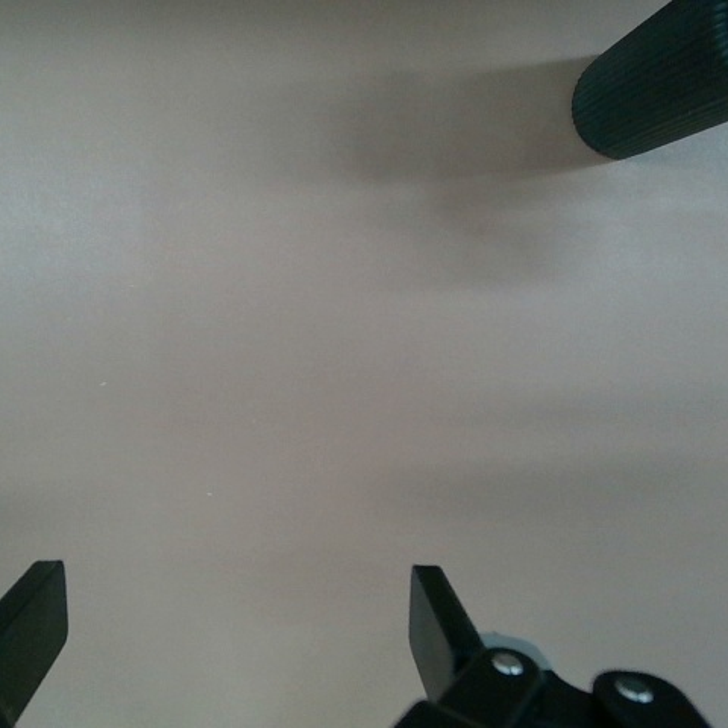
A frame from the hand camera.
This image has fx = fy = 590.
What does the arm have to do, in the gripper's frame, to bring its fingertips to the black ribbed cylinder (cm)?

About 27.6 centimetres to the right, 22.4 centimetres up and 24.2 centimetres forward.

